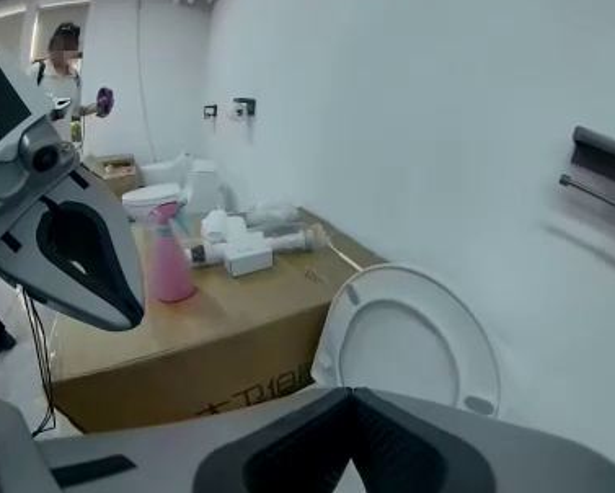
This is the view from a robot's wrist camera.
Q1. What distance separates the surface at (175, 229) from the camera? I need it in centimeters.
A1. The camera is 47.1 cm from the surface at (175, 229).

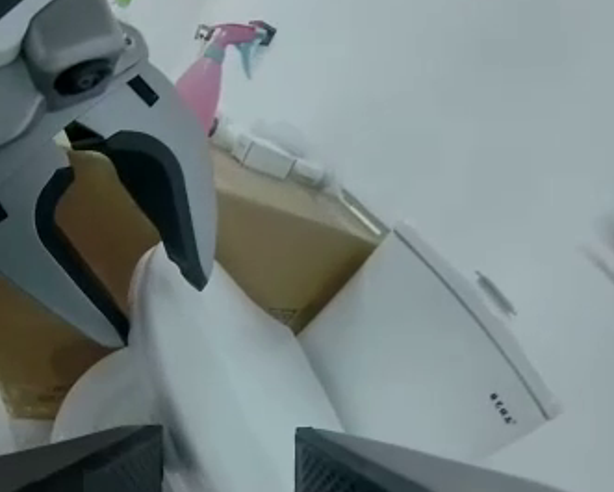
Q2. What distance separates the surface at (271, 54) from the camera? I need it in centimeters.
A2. The camera is 137.6 cm from the surface at (271, 54).

